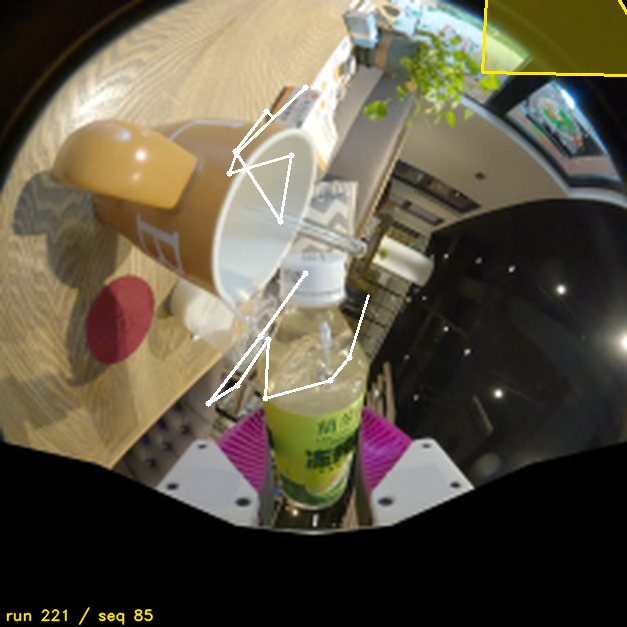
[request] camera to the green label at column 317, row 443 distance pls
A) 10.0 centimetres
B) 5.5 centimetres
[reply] A
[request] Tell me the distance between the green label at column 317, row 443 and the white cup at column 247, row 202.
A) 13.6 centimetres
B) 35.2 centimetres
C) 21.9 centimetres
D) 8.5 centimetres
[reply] A
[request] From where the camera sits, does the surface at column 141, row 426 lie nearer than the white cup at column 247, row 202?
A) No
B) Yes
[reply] A
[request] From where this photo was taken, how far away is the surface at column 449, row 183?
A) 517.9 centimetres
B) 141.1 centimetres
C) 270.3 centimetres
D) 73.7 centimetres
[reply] C
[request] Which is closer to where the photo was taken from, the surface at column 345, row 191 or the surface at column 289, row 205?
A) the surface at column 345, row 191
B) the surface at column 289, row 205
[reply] B
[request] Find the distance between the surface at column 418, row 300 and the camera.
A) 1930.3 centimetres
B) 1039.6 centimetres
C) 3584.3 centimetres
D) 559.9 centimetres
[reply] D
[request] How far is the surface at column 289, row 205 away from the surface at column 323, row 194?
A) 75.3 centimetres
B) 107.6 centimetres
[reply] B
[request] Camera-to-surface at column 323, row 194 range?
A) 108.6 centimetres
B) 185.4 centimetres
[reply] A
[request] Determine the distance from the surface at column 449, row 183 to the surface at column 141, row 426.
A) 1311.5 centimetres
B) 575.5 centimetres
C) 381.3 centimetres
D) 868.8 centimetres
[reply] C
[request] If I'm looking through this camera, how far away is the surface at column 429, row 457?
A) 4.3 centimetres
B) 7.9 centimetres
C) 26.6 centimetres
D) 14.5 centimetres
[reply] B
